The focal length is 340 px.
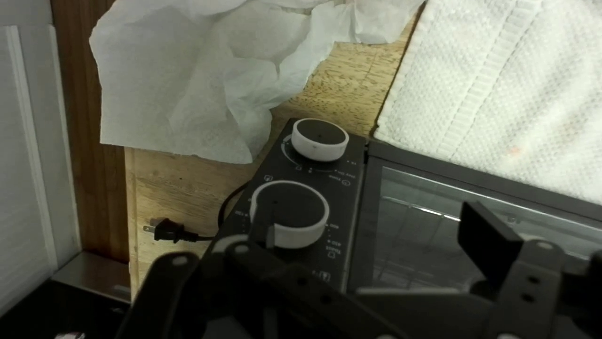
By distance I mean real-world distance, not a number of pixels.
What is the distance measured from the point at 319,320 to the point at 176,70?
0.305 m

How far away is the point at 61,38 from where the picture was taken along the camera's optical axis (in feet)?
4.515

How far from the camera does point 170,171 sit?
39.0 cm

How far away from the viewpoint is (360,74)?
1.002 feet

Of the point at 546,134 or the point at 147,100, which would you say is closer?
the point at 546,134

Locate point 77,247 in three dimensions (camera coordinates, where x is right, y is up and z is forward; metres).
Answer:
(-1.204, -0.403, 1.845)

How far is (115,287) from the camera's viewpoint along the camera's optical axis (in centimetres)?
173.0

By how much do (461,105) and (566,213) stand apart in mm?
117

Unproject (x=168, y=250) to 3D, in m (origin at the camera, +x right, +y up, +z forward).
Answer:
(-0.172, -0.100, 0.440)

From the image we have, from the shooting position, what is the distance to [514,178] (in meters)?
0.312

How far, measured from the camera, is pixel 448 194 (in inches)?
10.57

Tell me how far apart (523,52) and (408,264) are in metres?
0.189

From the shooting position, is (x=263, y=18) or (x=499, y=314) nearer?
(x=499, y=314)

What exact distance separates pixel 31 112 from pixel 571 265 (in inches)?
67.59

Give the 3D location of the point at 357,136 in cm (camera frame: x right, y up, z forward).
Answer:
(4.8, 3.1, 30.4)

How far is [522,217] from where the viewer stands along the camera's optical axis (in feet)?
0.903

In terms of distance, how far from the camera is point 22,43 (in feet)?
4.085

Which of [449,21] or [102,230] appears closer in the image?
[449,21]

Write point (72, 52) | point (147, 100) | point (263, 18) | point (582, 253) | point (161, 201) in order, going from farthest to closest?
point (72, 52), point (161, 201), point (147, 100), point (582, 253), point (263, 18)

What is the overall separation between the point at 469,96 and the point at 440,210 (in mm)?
107

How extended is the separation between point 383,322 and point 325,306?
0.047 ft

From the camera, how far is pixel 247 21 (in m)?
0.272

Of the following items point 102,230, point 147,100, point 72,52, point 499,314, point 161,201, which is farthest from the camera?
point 102,230
